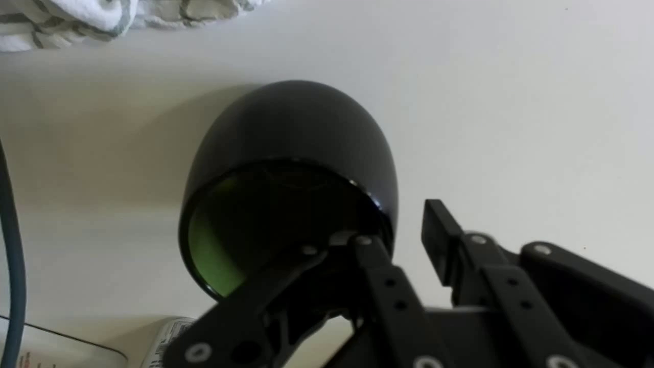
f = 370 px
the mug at x=297, y=122/the spot at x=187, y=292 closer to camera = mug at x=297, y=122
the spot at x=383, y=95 camera range (mm) = 220
proximity winner the spot at x=639, y=213 vs the spot at x=479, y=59 = spot at x=479, y=59
